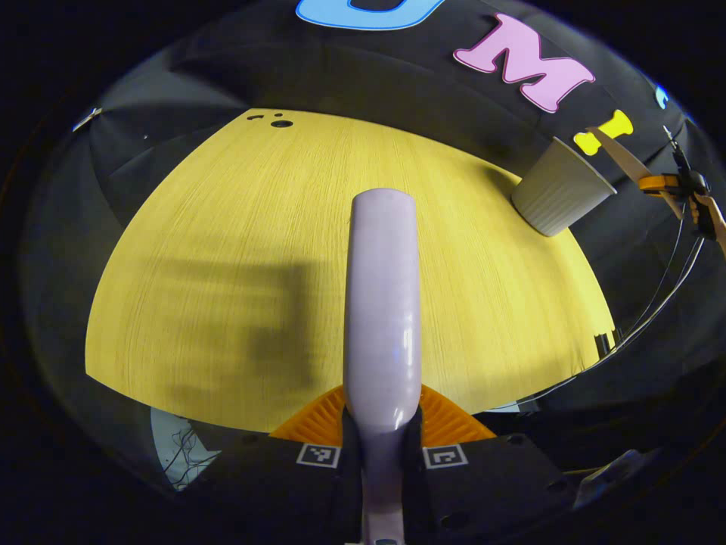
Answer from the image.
<question>how far is it the spot at 529,404 to the spot at 181,207
Give it in centimeters.</question>
<answer>177.7 cm</answer>
<question>Find the difference in distance from the camera, the spot at 181,207 versus the spot at 222,362. Give it in centimeters.</question>
<answer>7.9 cm</answer>
<question>Give me the range from the camera to the spot at 479,162. Give it in centimeters.</question>
<answer>63.2 cm</answer>
<question>Quick check: how far is the spot at 222,362 from the spot at 546,159, in centimeters?</question>
<answer>74.1 cm</answer>
<question>Can you measure the spot at 477,378 to the spot at 477,108, in centimeters?</question>
<answer>72.7 cm</answer>
<question>Say whether the spot at 529,404 sits closer to the lens than the spot at 477,108 does. True or false?</question>
<answer>false</answer>
<question>Guess how far the spot at 546,159 is from the lens. Give it in centimeters.</question>
<answer>39.7 cm</answer>
